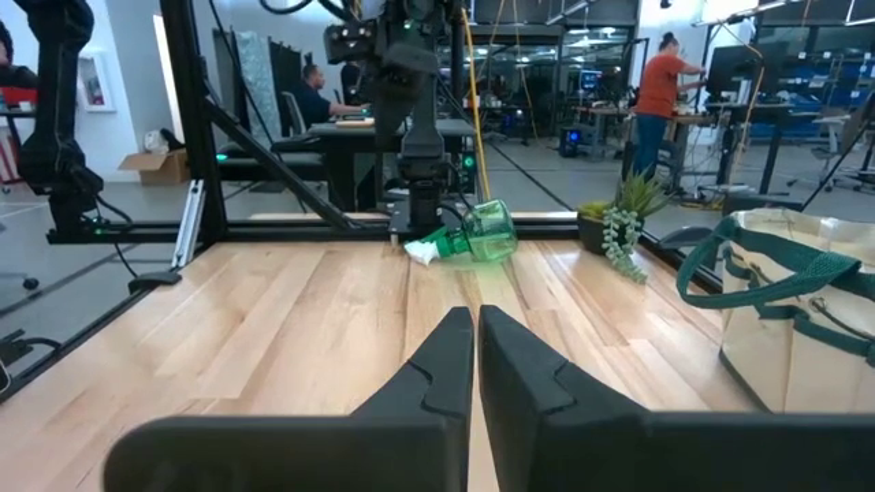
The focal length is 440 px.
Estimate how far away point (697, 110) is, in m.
4.609
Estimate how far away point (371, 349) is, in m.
0.447
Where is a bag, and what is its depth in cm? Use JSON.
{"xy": [795, 301], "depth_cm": 29.4}
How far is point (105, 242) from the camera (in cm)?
75.7
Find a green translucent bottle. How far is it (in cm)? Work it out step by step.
Position in the image: (484, 238)
Endpoints: (438, 247), (511, 225)
Span in pixels = sqrt((511 - 438)^2 + (247 - 225)^2) = 76 px
Real span: about 11.8 cm
Depth = focal length * real span / span in pixels = 440 * 11.8 / 76 = 68.3 cm
